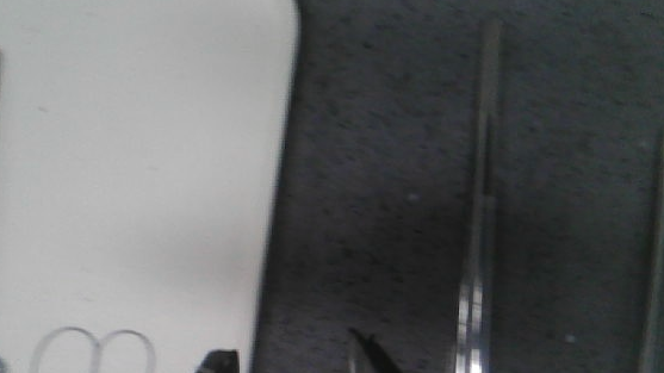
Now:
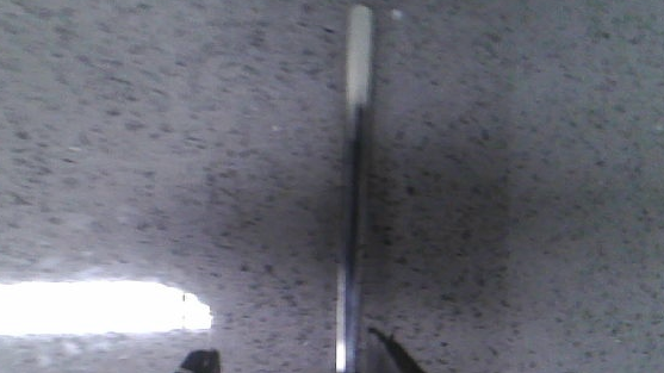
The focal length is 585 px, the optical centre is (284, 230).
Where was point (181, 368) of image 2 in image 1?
on the gripper
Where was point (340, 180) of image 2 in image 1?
[636, 267]
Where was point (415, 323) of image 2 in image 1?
out of view
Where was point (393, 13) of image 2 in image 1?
out of view
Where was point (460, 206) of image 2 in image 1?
out of view
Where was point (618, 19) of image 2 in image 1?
out of view
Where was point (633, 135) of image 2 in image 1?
out of view
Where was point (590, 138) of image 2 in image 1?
out of view
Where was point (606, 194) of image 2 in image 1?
out of view
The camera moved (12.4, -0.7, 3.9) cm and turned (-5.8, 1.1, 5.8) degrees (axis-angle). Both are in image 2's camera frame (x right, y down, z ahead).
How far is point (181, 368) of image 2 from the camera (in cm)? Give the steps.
Match in image 1: it moves with the camera, so can't triangulate
Depth ≈ 10.1 cm
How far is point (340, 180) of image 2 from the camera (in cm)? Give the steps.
Match in image 1: (636, 267)
Lens distortion: small
Corrected for the turn = (636, 267) rotated by (5.8, -1.1, -5.8) degrees = (620, 173)
Disparity in x = 620 - 340 = 280 px
Pixels from centre = 620 - 284 = 336 px
Depth = (focal length * move right - pixels from centre * move ahead) / disparity = (585 * 12.4 - 336 * 3.9) / 280 = (7254 - 1310.4) / 280 = 5943.6 / 280 = 21.2 cm
